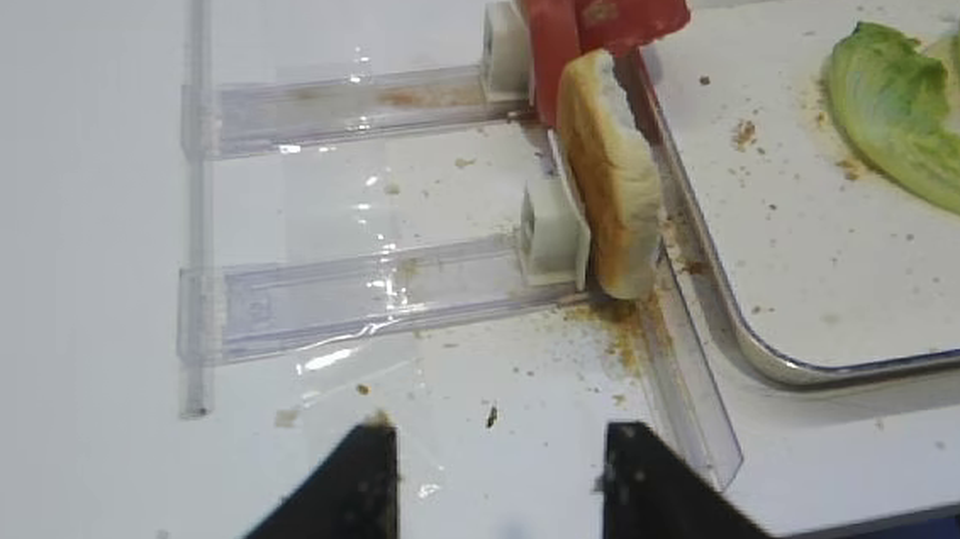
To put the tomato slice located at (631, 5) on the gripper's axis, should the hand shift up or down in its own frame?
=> up
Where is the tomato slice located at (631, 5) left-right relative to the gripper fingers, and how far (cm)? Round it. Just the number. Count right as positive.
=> +6
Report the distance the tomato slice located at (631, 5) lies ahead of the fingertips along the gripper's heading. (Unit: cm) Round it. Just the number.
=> 26
